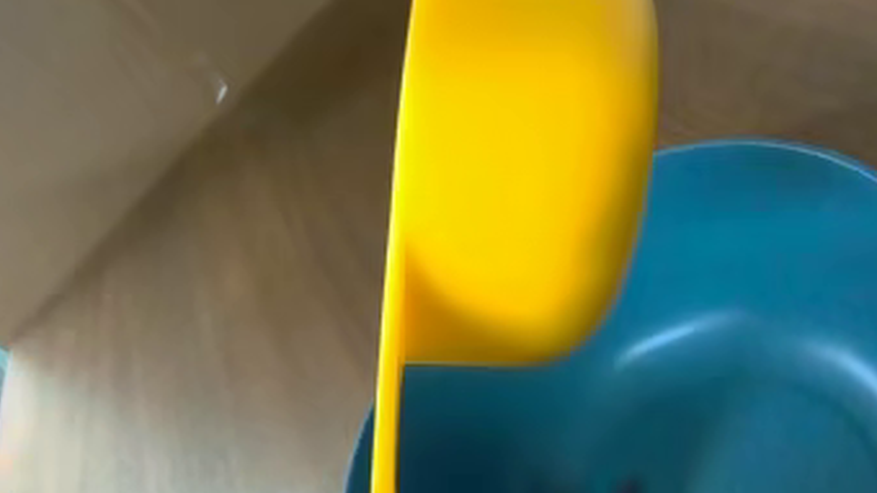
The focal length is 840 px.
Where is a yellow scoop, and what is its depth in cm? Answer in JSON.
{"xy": [527, 94], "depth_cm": 10.3}
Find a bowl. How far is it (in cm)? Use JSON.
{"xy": [700, 491], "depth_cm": 24.4}
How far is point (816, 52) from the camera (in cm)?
37.6
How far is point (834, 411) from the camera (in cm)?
22.6
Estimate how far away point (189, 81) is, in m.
0.93
